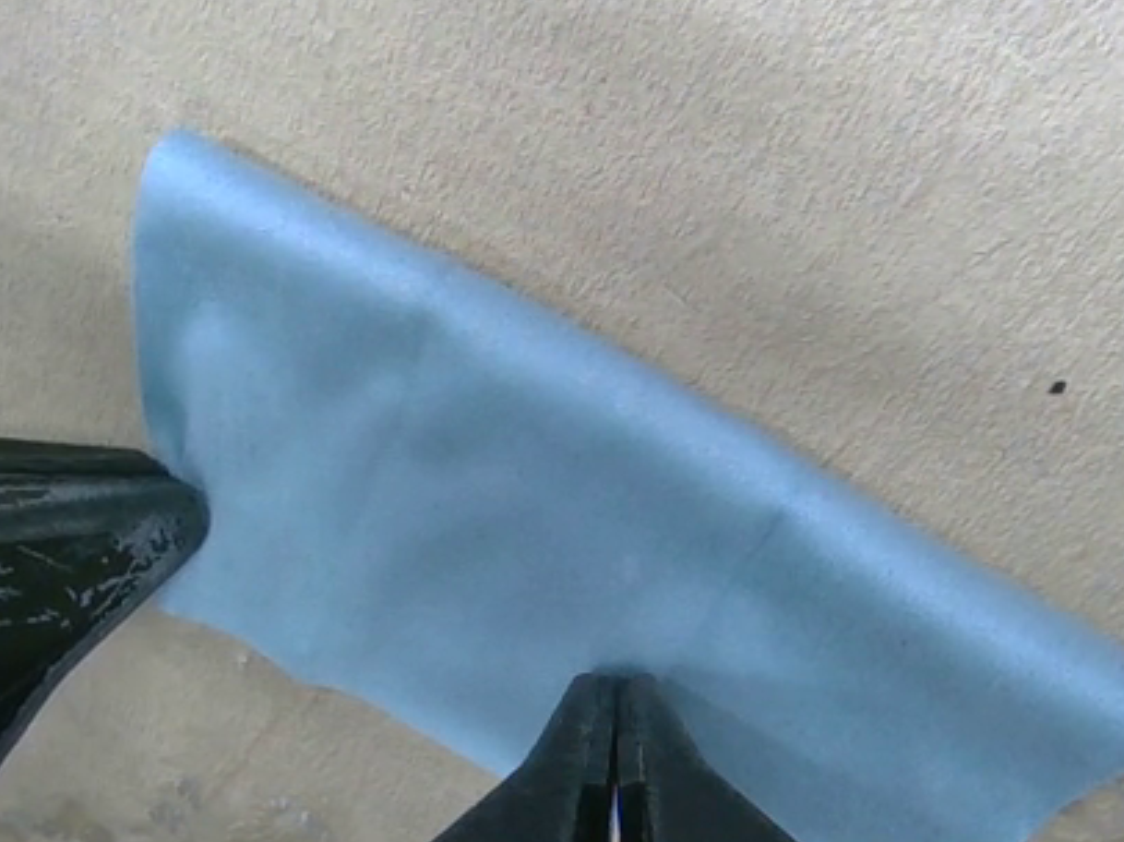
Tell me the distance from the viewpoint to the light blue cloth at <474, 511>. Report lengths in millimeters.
145mm
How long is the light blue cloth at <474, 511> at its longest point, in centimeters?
13.7cm
